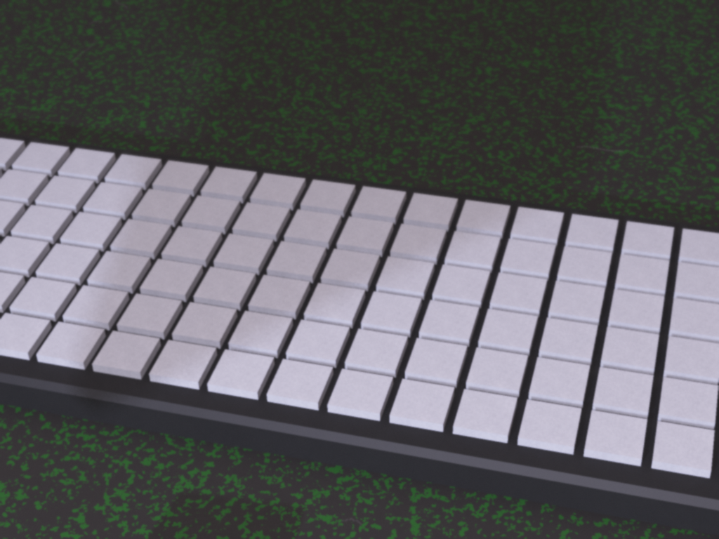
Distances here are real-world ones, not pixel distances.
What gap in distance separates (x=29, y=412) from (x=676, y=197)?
24.8 cm

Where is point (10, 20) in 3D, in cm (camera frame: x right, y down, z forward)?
(-16.6, -11.8, 61.7)

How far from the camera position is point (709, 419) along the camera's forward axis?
376 millimetres

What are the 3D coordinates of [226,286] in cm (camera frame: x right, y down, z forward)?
(-4.4, 0.6, 43.0)

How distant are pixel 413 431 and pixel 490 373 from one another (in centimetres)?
3.2

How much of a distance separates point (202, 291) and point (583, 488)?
142mm

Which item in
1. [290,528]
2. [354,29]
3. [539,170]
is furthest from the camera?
[354,29]

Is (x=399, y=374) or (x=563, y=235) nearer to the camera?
(x=399, y=374)

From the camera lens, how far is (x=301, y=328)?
0.413 metres

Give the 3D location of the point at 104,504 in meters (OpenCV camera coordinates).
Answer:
(-0.074, 0.069, 0.380)

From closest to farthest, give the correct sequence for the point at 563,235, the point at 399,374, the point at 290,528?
the point at 290,528, the point at 399,374, the point at 563,235

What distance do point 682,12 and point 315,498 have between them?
13.17 inches

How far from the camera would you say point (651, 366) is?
0.394 metres

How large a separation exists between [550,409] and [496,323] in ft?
0.133

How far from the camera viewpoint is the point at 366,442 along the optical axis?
14.90 inches

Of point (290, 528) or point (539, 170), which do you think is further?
point (539, 170)

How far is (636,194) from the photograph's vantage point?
0.493 meters

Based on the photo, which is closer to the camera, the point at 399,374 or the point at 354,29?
the point at 399,374

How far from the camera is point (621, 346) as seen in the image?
0.402 meters

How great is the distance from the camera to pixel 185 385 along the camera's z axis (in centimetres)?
39.7

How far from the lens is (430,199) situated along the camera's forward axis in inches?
18.31

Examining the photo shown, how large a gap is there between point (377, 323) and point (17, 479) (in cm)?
12.0

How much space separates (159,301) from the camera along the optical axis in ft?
1.395
